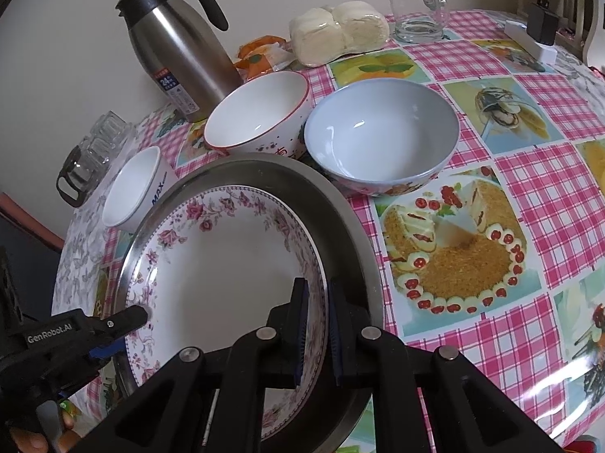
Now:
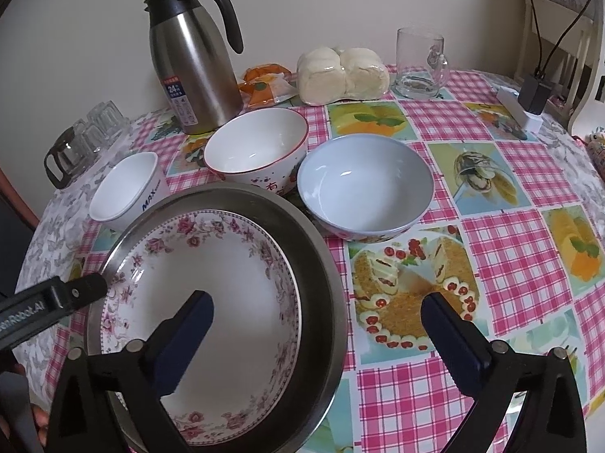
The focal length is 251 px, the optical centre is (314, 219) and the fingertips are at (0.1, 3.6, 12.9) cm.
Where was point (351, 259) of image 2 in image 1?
[380, 217]
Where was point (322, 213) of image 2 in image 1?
[340, 170]
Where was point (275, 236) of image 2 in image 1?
[287, 201]
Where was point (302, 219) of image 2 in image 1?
[316, 178]
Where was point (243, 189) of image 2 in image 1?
[247, 159]
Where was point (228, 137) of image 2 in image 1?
[227, 112]
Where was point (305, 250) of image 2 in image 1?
[323, 211]
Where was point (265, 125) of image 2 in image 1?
[263, 92]
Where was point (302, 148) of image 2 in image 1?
[305, 105]
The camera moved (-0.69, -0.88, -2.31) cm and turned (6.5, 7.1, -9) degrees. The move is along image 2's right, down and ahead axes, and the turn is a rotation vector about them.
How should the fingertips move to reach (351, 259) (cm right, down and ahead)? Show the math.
In image 1: (380, 217)
Lens distortion: small
Corrected for the turn = (380, 217) rotated by (-6.5, -7.1, 9) degrees = (345, 253)
Parallax in x = 345 - 351 = -6 px, too small to triangulate
Estimated depth ≈ 21.7 cm
Right of the camera = (x - centre x) · depth / focal length = (351 - 314) · 21.7 / 251 = 3.2 cm
Down from the camera = (y - centre y) · depth / focal length = (259 - 219) · 21.7 / 251 = 3.5 cm
From the fingertips = (right, down, depth) - fingertips = (3.2, 3.5, 21.7) - (0.1, 3.6, 12.9) = (3.1, -0.1, 8.8) cm
Between the fingers? no
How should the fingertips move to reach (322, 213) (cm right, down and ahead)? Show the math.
In image 1: (340, 170)
Lens distortion: too large to triangulate
Estimated depth ≈ 21.8 cm
Right of the camera = (x - centre x) · depth / focal length = (322 - 314) · 21.8 / 251 = 0.7 cm
Down from the camera = (y - centre y) · depth / focal length = (213 - 219) · 21.8 / 251 = -0.5 cm
From the fingertips = (right, down, depth) - fingertips = (0.7, -0.5, 21.8) - (0.1, 3.6, 12.9) = (0.6, -4.1, 8.9) cm
Between the fingers? no
